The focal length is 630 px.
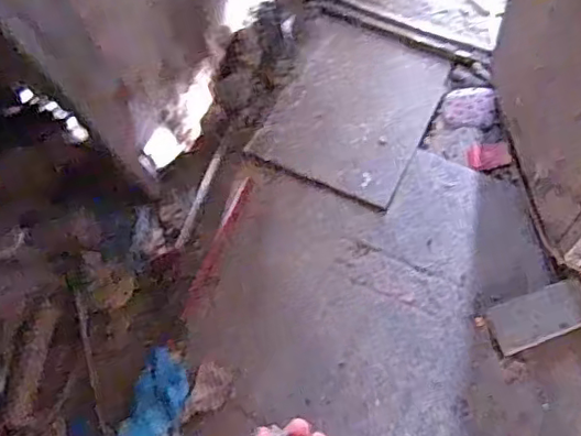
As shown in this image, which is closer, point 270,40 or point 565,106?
point 565,106

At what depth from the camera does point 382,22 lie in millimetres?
1828

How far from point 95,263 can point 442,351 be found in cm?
88.2

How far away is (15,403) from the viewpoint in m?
1.549

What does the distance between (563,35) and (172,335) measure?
1114 millimetres

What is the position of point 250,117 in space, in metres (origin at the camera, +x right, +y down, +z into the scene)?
(-0.102, -0.268, 1.746)

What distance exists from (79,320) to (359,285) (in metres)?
0.701

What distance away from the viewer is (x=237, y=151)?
1.719m

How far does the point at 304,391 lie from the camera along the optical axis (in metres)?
1.514

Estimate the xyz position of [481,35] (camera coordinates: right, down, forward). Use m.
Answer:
(0.534, -0.504, 1.747)

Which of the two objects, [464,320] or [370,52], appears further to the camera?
[370,52]

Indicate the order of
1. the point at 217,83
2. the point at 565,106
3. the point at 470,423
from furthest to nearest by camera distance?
the point at 217,83
the point at 470,423
the point at 565,106

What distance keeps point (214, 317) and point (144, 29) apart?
68.7 cm

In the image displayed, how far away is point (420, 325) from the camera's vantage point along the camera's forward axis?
4.935ft

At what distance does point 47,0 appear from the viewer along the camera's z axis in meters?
1.190

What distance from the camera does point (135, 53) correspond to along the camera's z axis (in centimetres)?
143.6

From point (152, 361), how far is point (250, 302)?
0.908 feet

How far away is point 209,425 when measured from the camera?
149.3 cm

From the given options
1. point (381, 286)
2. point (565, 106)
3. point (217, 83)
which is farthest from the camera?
point (217, 83)

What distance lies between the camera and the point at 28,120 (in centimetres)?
145.7

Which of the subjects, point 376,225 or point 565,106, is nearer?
point 565,106

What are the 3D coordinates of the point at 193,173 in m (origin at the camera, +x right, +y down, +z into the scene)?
(-0.249, -0.113, 1.698)

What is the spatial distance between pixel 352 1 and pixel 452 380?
110.4 centimetres
